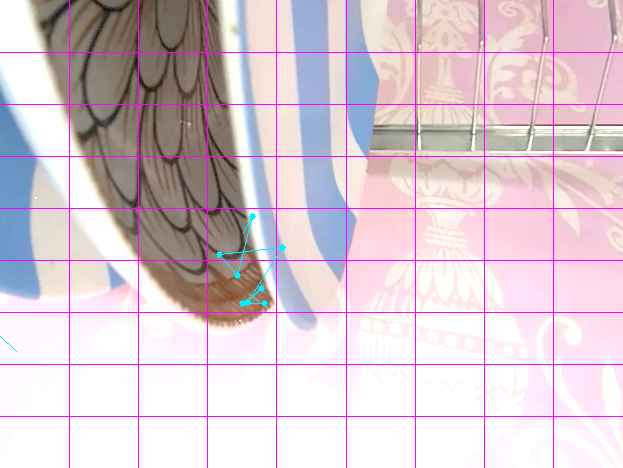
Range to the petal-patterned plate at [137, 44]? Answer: around 12 cm
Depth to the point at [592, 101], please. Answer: around 38 cm
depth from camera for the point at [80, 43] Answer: around 10 cm
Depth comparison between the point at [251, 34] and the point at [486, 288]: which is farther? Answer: the point at [486, 288]
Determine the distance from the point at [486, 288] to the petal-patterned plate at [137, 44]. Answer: around 23 cm
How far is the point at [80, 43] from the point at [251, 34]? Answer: around 4 cm
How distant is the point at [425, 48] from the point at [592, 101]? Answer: around 11 cm
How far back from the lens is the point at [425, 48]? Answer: around 40 cm
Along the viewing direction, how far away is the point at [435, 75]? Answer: around 38 cm
